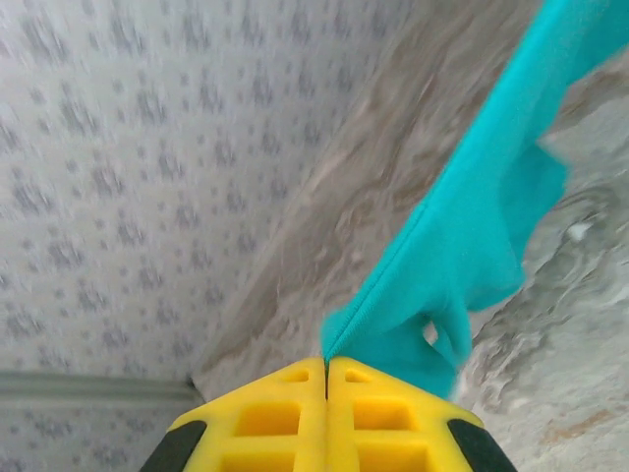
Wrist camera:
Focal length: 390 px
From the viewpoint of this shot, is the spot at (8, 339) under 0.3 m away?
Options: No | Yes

No

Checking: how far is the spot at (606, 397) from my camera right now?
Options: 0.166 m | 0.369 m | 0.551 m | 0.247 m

0.369 m

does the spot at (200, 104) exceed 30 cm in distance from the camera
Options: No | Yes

Yes

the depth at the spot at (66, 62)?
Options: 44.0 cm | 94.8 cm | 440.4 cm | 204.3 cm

44.0 cm

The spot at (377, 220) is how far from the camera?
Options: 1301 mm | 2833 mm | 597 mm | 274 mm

597 mm

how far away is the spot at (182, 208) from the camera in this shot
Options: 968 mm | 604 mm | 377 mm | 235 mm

604 mm

